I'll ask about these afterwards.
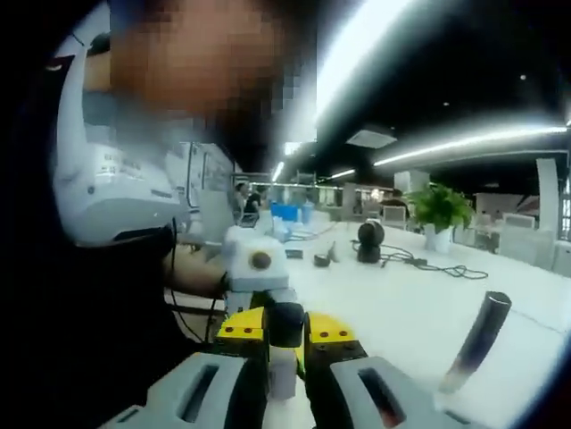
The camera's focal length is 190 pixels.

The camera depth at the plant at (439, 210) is 63.7 cm.
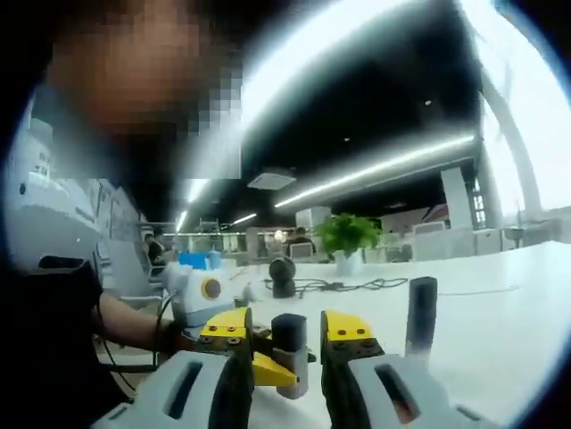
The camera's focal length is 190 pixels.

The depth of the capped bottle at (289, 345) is 12.1 cm.
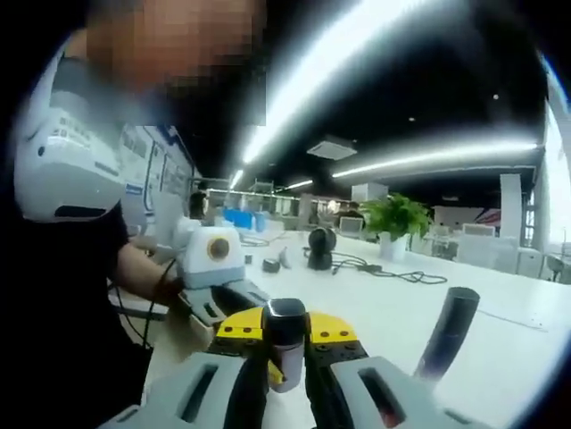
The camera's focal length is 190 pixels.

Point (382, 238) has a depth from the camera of 84.9 cm.
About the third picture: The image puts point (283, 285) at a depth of 43.8 cm.
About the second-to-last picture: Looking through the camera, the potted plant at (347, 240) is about 87.3 cm away.
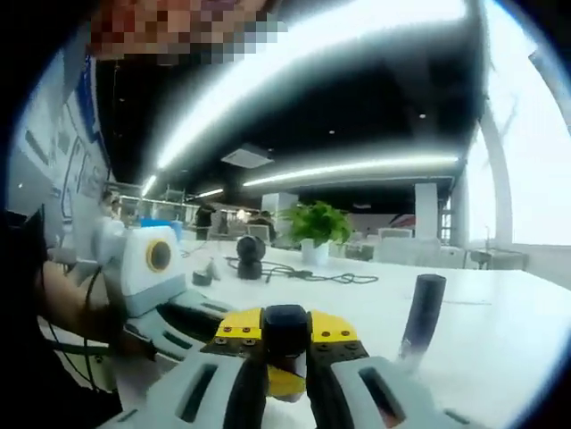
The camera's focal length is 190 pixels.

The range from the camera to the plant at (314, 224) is 87.6 cm.
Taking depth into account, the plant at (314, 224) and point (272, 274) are 33.6 cm apart.
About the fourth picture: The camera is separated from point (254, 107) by 231.2 cm.
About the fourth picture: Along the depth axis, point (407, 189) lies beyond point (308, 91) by 238.4 cm.
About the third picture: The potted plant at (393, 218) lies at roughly 75.3 cm from the camera.
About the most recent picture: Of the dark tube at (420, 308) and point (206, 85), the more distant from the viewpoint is point (206, 85).
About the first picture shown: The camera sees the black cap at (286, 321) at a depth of 9.9 cm.
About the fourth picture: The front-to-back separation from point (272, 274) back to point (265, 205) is 433.8 cm.
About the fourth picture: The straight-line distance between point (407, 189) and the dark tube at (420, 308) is 517.2 cm.
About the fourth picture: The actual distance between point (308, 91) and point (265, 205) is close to 339.7 cm.
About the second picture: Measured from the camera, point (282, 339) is 12.3 cm away.
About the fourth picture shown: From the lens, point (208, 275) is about 45.1 cm away.
